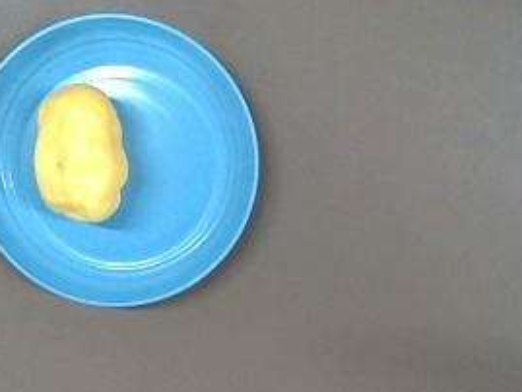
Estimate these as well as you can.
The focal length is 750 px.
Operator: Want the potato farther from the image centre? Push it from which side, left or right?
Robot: right
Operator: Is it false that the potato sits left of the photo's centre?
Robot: no
